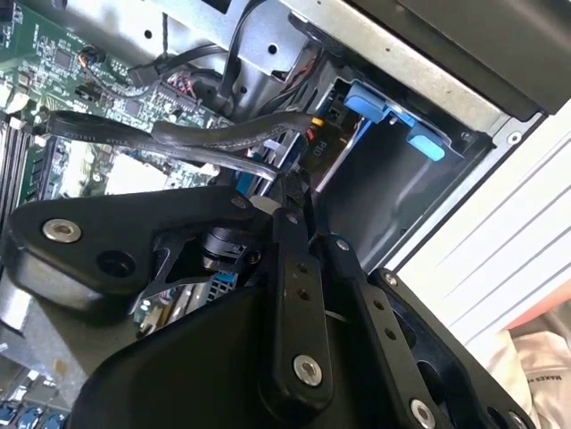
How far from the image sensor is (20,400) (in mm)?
319

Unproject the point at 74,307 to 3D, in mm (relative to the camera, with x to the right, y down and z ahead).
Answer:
(-39, 17, 65)

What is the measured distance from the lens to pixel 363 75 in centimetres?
14.5

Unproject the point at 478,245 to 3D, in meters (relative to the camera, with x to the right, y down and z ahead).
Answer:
(0.202, 0.033, 0.365)

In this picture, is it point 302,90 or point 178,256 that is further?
point 302,90

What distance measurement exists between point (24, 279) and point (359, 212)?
191mm

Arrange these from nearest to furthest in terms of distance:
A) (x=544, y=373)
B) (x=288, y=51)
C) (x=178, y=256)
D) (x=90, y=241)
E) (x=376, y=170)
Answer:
(x=90, y=241) < (x=178, y=256) < (x=288, y=51) < (x=376, y=170) < (x=544, y=373)

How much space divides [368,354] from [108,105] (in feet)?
0.943

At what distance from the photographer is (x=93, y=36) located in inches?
10.57

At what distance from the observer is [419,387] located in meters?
0.070

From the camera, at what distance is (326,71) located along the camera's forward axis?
16.7 centimetres

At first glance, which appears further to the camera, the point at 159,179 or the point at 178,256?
the point at 159,179

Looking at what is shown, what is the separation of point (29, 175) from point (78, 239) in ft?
0.940

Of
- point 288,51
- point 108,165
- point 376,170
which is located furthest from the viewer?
point 108,165

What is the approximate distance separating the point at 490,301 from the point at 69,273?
1.487 ft

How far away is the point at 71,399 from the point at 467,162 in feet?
0.516

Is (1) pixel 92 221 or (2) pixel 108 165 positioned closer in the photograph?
(1) pixel 92 221

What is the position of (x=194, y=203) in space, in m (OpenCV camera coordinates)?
(-0.025, -0.003, 0.099)

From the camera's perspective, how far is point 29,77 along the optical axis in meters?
0.275

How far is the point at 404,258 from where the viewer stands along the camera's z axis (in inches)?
6.69

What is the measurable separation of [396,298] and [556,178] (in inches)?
12.23

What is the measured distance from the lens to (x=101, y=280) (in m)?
0.065

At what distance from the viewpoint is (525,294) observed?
15.80 inches
